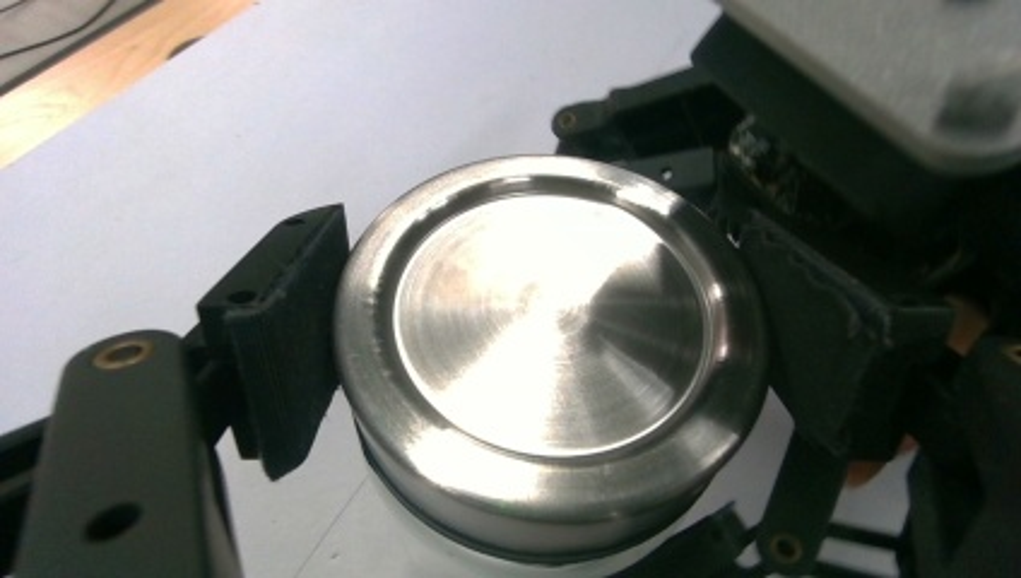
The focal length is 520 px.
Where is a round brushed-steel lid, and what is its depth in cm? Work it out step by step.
Position in the image: (550, 348)
Opposite edges: (338, 358), (764, 358)
Size in pixels = 764 − 338 = 426 px
Real size ≈ 7.0 cm
Depth = focal length × real size / size in pixels = 520 × 7.0 / 426 = 8.5 cm
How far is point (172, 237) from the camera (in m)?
0.28
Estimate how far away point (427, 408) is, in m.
0.08
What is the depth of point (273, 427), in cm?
7.8
